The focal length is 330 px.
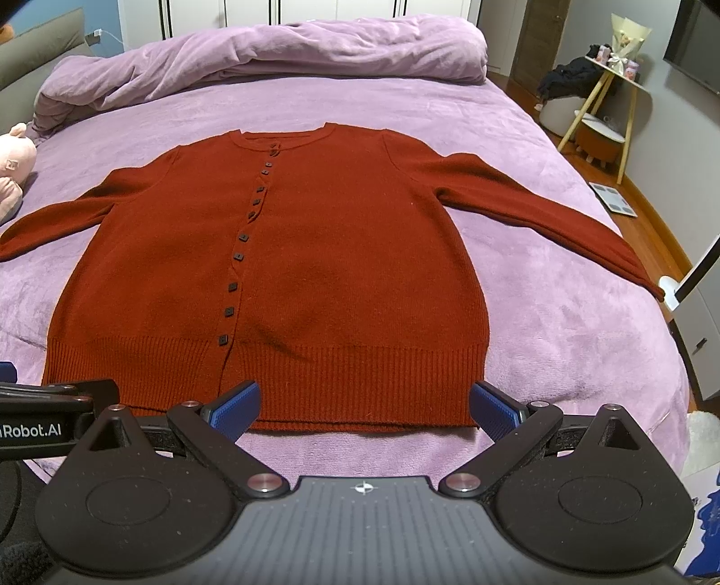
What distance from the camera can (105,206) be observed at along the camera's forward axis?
0.405 metres

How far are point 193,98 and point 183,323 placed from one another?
0.788m

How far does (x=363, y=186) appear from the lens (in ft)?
1.476

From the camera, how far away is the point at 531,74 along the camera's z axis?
7.904ft

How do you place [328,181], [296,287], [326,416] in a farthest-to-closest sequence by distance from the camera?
[328,181] > [296,287] > [326,416]

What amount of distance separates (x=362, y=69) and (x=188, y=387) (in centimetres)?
92.4

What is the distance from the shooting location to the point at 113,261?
33.4 centimetres

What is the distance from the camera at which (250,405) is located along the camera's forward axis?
0.378 ft

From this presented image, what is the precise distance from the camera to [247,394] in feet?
0.371

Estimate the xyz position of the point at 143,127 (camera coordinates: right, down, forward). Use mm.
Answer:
(-561, -447, 616)

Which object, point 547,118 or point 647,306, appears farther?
point 547,118

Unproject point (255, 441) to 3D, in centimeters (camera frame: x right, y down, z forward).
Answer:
(-9.4, 11.7, 25.9)

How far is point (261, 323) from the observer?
0.310 m

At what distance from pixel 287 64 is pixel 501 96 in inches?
25.28

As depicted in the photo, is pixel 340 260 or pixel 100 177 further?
pixel 100 177

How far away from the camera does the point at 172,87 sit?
29.67 inches

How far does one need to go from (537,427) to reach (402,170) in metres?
0.475

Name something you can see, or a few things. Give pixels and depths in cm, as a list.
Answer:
- ribbed hem [315, 383]: 28.6 cm
- bunched duvet [270, 58]: 75.0 cm
